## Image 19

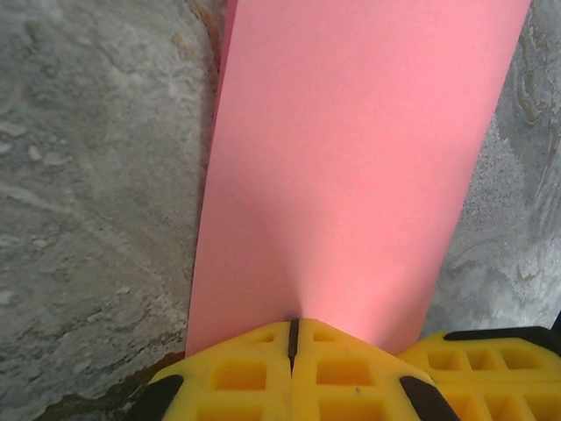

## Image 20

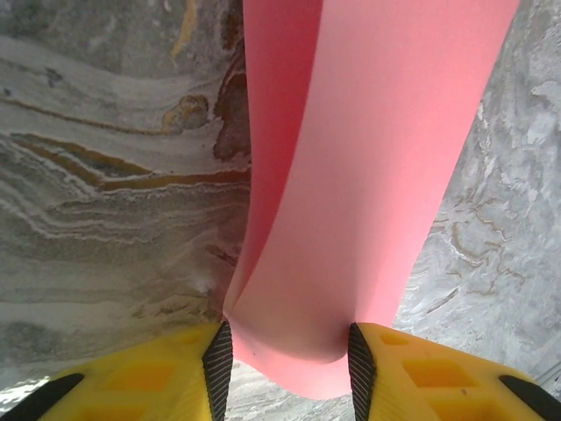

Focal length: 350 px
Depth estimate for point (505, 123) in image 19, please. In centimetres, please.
13.7

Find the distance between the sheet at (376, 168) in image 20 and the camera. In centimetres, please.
9.9

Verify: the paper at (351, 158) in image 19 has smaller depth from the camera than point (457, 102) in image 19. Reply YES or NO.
YES

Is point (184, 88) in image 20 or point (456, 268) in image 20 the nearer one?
point (184, 88) in image 20

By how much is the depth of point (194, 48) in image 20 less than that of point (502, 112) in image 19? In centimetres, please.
7.0

